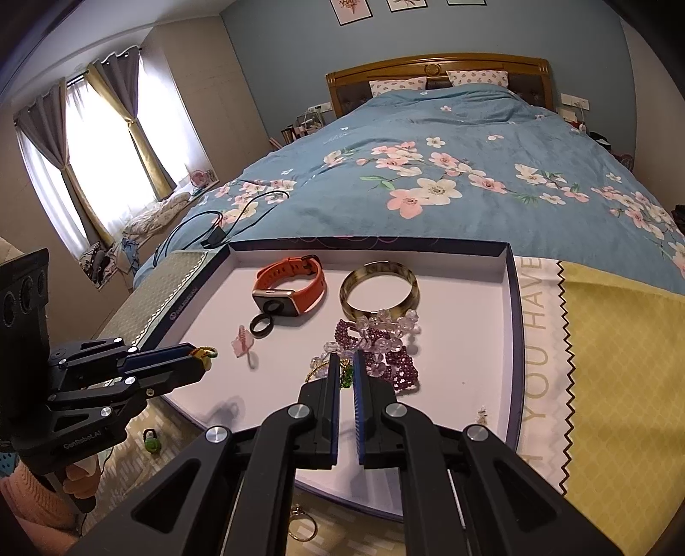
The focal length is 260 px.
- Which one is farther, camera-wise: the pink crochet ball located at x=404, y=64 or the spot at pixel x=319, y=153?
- no pink crochet ball in this image
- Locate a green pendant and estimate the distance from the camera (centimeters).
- x=151, y=442, 15.0 cm
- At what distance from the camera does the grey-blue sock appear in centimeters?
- no grey-blue sock in view
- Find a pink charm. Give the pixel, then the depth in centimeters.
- x=241, y=343, 20.0 cm
